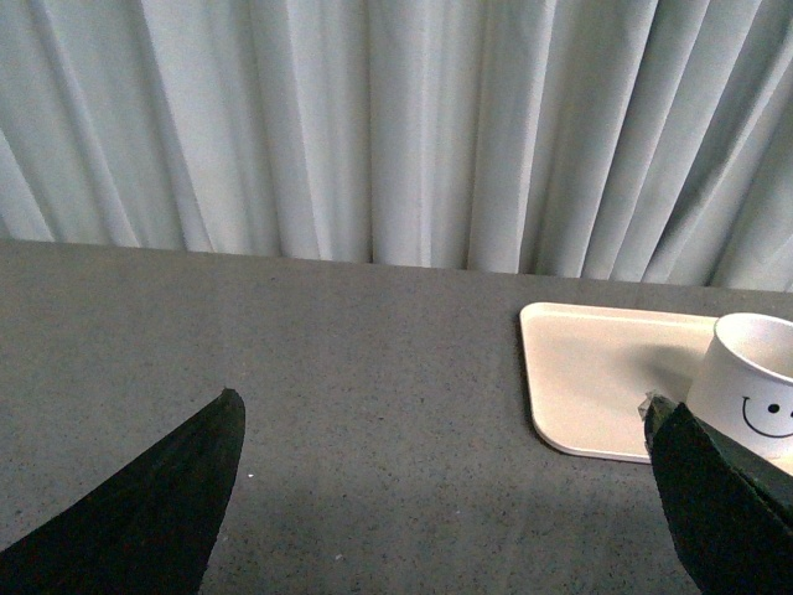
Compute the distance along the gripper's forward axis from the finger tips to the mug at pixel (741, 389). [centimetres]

The mug at pixel (741, 389): 19.5 cm.

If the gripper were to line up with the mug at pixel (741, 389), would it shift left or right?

Looks like right.

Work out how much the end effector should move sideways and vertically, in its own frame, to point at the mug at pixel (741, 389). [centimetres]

Move 23.9 cm to the right and 15.8 cm down.

